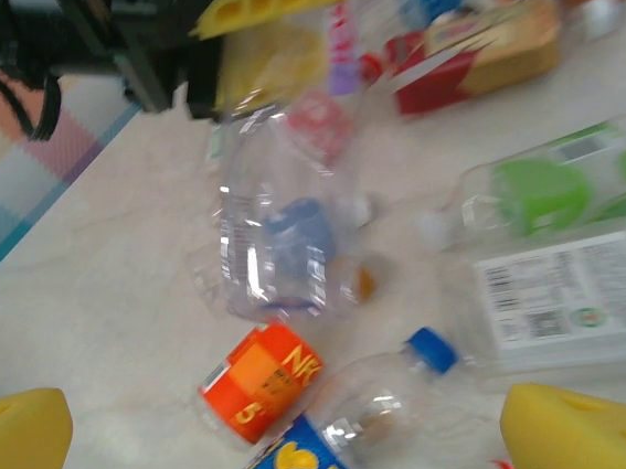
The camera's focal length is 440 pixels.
Before approaching the blue-capped bottle located at 367,412, how far must I move horizontally and vertically to be lined up (centimetres)? Reply in plain English.
Needs 5.7 cm to the right and 15.3 cm down to point at the blue-capped bottle located at 367,412.
Approach-axis distance from fingertips to the blue-capped bottle located at 367,412, please. Measure in centimetres. Reply in plain English.
Close to 14.0 cm.
sideways offset the white cap located at 600,14 vs gripper
Measure in centimetres. Reply in plain English.
Best guess: 26.1 cm to the right.
